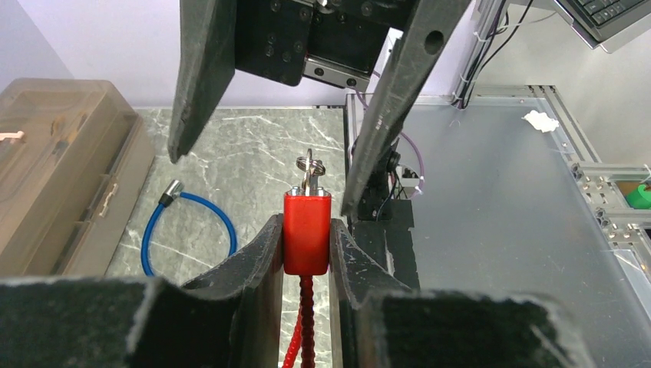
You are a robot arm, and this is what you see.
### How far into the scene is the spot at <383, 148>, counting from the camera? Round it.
6 inches

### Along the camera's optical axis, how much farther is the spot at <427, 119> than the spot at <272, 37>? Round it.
26 inches

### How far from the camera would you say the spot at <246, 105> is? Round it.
36 inches

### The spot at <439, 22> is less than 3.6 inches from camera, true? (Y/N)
N

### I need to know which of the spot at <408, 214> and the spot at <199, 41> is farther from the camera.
the spot at <408, 214>

